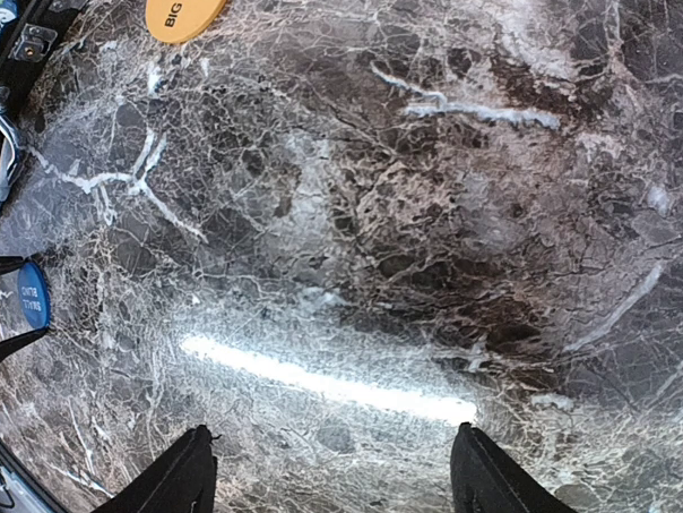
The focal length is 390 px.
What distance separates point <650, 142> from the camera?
8.8 cm
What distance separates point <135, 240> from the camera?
16.2 cm
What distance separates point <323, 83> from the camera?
12.1 cm
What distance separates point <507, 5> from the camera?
9.6 cm
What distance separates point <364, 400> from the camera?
13.3 cm
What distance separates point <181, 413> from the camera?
17.0 cm
